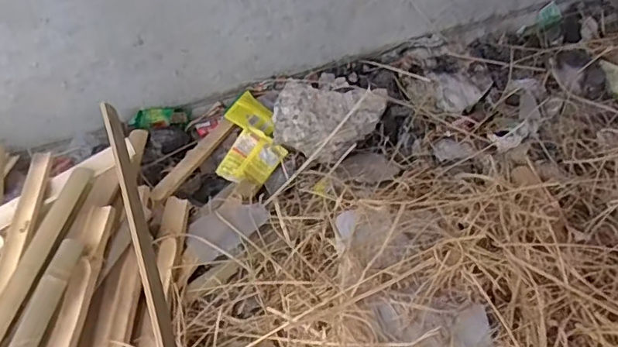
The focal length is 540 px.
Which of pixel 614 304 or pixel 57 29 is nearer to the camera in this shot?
pixel 614 304

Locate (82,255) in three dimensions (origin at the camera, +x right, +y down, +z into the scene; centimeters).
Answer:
(-32.7, 11.9, 78.5)

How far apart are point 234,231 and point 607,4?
1067 millimetres

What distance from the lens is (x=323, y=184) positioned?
3.436 ft

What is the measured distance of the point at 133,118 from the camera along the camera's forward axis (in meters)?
1.121

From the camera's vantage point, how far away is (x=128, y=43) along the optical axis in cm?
103.4

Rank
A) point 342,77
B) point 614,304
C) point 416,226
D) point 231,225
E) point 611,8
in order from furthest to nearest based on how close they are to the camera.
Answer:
point 611,8 > point 342,77 > point 231,225 > point 416,226 > point 614,304

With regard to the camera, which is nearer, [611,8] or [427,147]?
[427,147]

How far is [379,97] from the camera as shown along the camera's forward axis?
1.083 metres

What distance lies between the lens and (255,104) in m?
1.152

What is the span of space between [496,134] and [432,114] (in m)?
0.132

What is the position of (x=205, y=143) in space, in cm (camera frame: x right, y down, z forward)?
(-20.4, -5.9, 107.6)

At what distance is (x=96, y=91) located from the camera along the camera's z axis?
106.3 cm

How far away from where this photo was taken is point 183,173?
100.8cm

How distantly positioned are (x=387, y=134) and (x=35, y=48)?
683mm

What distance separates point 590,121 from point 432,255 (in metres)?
0.561

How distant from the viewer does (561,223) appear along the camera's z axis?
33.64 inches

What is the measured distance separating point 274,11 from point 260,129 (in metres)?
0.240

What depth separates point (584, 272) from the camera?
0.756m

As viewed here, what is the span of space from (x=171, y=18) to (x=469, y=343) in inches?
30.18

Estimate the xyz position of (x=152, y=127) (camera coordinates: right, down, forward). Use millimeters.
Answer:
(-324, -96, 1131)

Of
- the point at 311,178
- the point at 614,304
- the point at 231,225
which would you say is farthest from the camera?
the point at 311,178
